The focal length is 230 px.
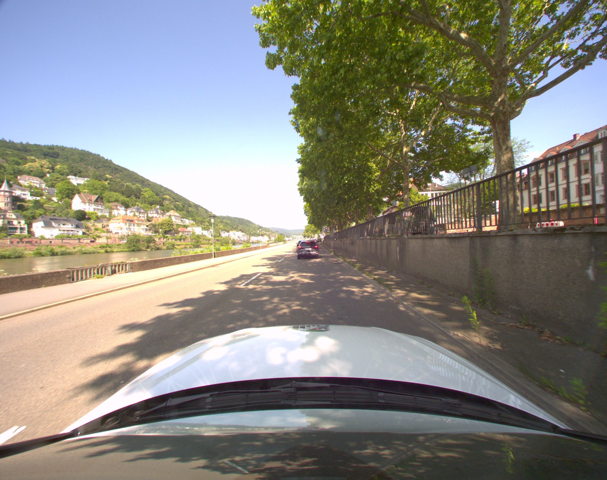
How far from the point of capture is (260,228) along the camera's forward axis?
43831 millimetres

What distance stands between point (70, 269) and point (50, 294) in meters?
2.81

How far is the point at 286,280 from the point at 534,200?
7.13 metres

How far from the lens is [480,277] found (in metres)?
4.37

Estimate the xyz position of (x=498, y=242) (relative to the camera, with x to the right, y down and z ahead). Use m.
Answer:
(3.34, 0.07, 3.97)

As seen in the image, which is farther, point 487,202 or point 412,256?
point 412,256

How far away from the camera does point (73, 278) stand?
9599 millimetres

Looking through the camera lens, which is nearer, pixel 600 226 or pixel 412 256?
pixel 600 226

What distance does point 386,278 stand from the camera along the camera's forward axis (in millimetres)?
8013

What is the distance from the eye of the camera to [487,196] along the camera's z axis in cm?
438

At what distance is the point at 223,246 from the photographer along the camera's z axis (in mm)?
32177

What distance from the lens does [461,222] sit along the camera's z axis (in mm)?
5231

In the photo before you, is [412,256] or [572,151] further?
[412,256]

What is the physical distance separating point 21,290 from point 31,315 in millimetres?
3945

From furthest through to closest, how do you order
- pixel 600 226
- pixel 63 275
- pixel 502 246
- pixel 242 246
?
pixel 242 246 → pixel 63 275 → pixel 502 246 → pixel 600 226

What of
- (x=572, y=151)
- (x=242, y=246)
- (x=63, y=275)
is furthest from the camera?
(x=242, y=246)

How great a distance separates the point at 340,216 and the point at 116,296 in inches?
1526

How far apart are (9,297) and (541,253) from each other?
43.5ft

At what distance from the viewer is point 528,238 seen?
3418 mm

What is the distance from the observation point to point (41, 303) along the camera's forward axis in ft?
20.2

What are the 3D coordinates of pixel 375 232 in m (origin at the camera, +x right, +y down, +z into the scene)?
(3.65, -0.32, 12.26)

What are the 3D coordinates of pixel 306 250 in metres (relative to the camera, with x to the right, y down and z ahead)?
(-0.08, 0.92, 18.08)

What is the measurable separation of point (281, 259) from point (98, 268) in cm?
1112
